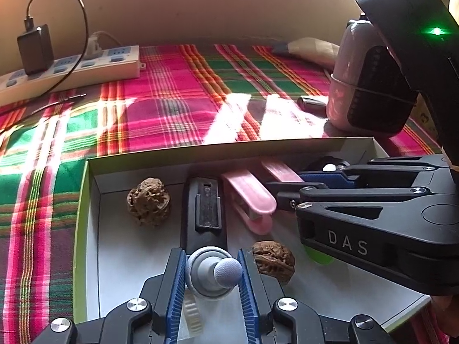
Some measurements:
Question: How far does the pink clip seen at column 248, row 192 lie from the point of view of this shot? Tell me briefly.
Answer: 16 centimeters or so.

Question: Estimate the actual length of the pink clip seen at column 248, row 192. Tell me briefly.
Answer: Looks like 5 centimeters.

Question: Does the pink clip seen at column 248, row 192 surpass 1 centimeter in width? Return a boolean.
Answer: True

